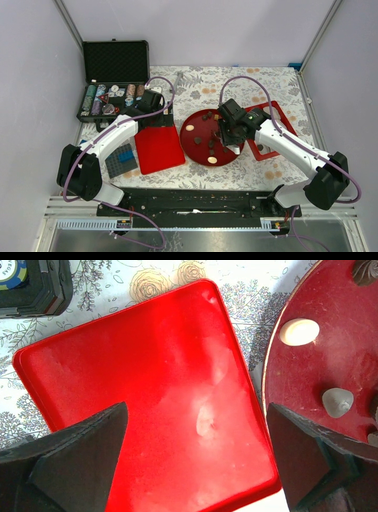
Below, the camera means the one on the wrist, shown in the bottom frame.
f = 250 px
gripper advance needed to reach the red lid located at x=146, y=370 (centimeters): 8.4
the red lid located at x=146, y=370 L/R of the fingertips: left
